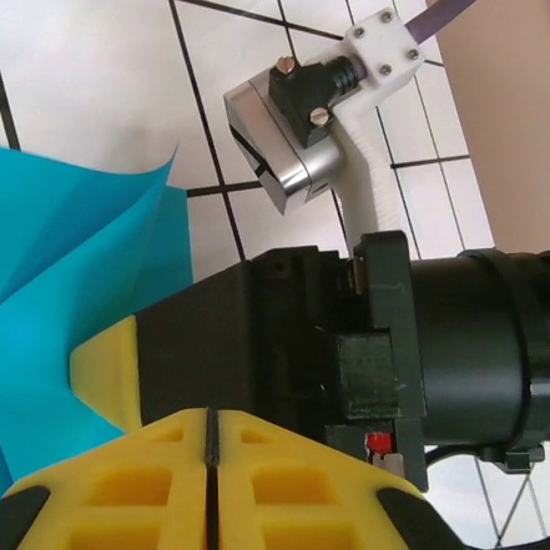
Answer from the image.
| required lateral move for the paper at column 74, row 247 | left |
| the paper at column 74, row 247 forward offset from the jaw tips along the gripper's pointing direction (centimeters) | 9.2 |
